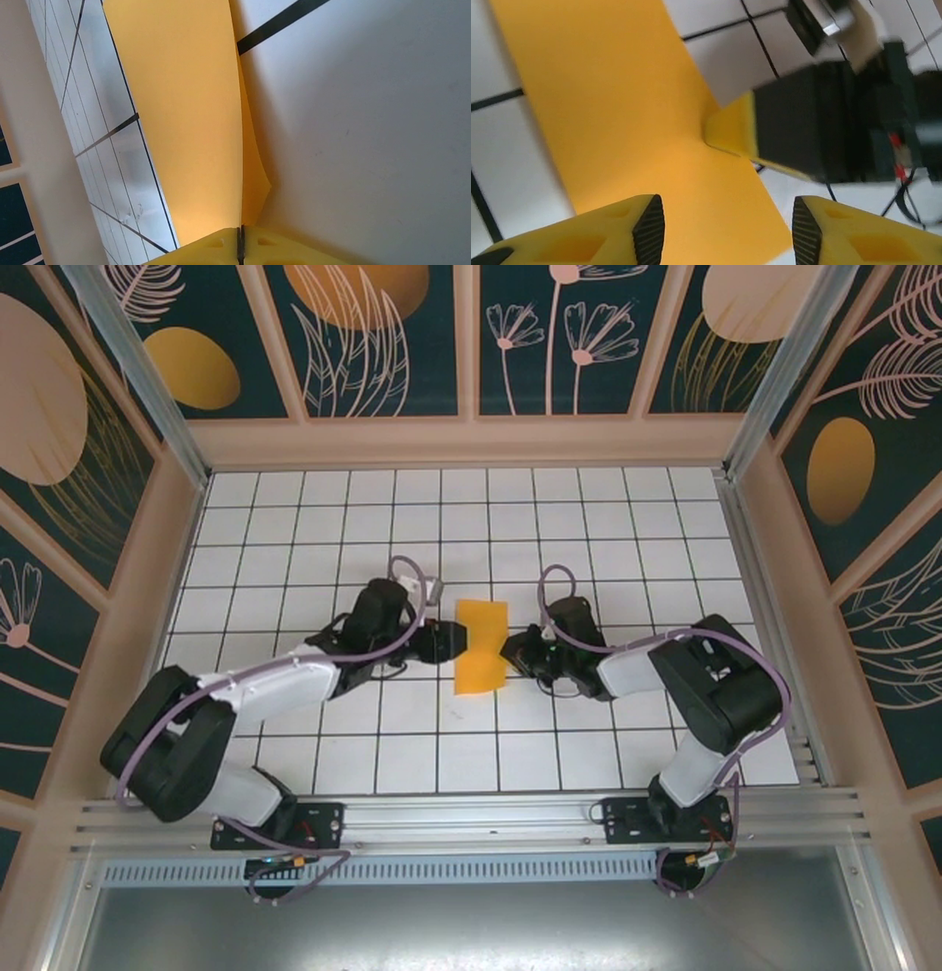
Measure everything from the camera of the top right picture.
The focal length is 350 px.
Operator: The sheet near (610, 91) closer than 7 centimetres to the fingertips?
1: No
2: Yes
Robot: 1
